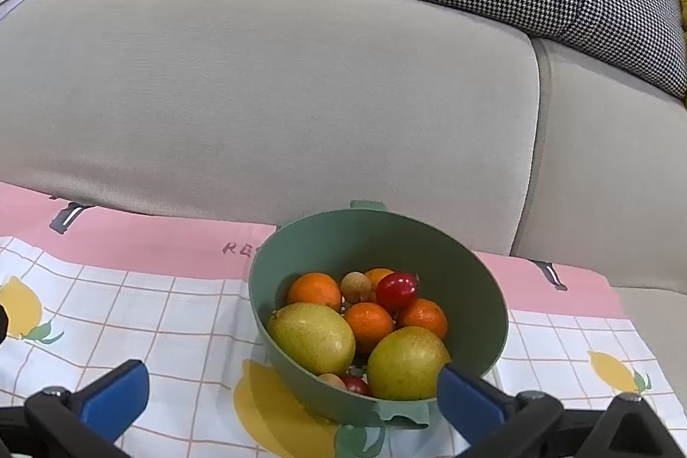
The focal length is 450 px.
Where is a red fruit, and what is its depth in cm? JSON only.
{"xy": [397, 290], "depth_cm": 36.2}
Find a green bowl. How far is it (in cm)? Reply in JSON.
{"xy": [469, 275], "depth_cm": 37.1}
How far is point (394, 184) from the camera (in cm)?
51.1
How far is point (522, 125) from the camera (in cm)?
49.0
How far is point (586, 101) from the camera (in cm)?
47.8
